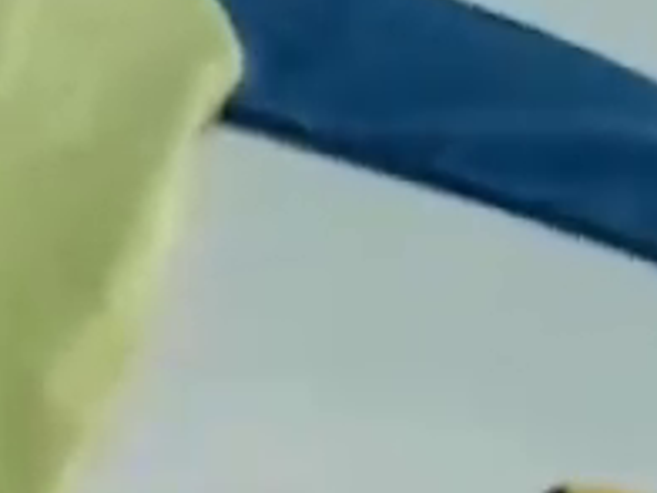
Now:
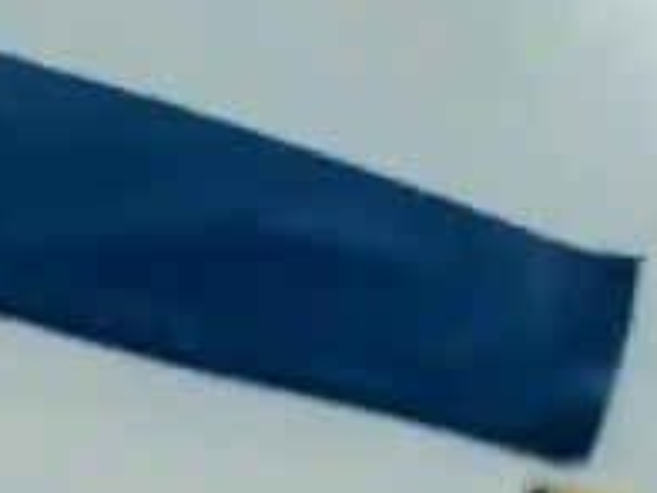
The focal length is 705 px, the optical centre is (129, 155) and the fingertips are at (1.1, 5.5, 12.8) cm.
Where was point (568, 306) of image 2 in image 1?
out of view
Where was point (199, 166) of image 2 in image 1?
[586, 85]
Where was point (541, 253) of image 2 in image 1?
out of view
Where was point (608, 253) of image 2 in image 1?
out of view
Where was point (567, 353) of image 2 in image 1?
out of view
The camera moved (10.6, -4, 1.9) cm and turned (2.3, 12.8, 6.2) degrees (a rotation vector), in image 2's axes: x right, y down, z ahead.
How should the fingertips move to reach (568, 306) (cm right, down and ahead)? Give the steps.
Same point in image 1: out of view, so can't triangulate
Estimated depth: about 19.5 cm
Right of the camera: about 14.3 cm
Down from the camera: about 5.0 cm
From the fingertips = (right, down, depth) - fingertips = (14.3, 5.0, 19.5) - (1.1, 5.5, 12.8) = (13.2, -0.5, 6.7) cm
If I closed now, would that point be between the fingertips? no
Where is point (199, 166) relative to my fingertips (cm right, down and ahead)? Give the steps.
Same point in image 1: (586, 85)
Lens distortion: too large to triangulate
Estimated depth: about 27.7 cm
Right of the camera = (x - centre x) * depth / focal length = (199 - 129) * 27.7 / 705 = 2.8 cm
Down from the camera = (y - centre y) * depth / focal length = (166 - 155) * 27.7 / 705 = 0.4 cm
From the fingertips = (right, down, depth) - fingertips = (2.8, 0.4, 27.7) - (1.1, 5.5, 12.8) = (1.7, -5.1, 14.9) cm
If I closed now, would that point be between the fingertips? no
